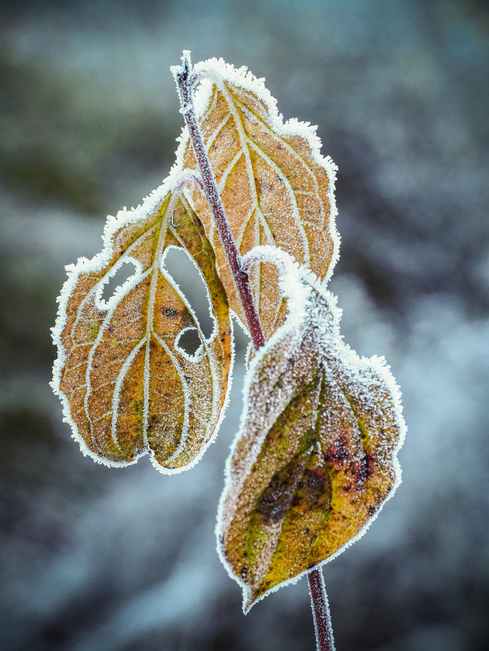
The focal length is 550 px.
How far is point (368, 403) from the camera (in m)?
0.069
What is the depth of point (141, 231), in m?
0.087
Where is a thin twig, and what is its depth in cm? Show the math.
Position in the image: (247, 296)
Endpoints: (183, 55), (334, 647)
Span in the image = sqrt((334 - 183)**2 + (647 - 55)**2) = 611 px
Physical span ~ 8.5 cm
Distance = focal length * physical span / span in the image = 550 * 8.5 / 611 = 7.7 cm
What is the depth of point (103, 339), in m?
0.088
